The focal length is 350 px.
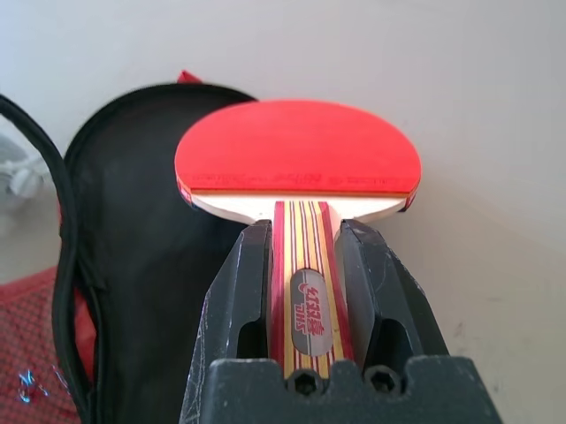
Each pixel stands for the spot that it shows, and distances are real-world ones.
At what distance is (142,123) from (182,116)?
0.031 m

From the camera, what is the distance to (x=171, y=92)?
28.2 cm

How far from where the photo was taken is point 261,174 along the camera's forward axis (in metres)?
0.168

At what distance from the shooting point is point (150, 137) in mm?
267

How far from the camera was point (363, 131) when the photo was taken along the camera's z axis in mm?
189

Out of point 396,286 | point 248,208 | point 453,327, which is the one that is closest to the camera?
point 396,286

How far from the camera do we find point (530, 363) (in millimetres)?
209

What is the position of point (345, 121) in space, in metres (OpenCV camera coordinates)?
(0.038, -0.051, 0.193)

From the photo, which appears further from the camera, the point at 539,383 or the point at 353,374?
the point at 539,383

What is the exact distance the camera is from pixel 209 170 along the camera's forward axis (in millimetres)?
173

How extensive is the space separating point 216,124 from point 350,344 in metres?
0.141

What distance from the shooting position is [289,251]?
12.4cm

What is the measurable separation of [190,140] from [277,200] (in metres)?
0.064

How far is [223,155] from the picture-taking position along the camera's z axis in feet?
0.587

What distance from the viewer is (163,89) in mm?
279

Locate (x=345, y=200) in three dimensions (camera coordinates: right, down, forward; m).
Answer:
(0.031, -0.005, 0.159)

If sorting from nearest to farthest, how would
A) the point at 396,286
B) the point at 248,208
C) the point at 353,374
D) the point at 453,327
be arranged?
the point at 353,374, the point at 396,286, the point at 248,208, the point at 453,327

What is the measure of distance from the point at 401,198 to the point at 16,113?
25.0cm

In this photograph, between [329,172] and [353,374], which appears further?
[329,172]

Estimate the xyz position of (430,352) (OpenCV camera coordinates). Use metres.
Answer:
(0.030, 0.028, 0.068)

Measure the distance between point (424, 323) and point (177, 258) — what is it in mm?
181

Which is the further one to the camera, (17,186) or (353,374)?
(17,186)
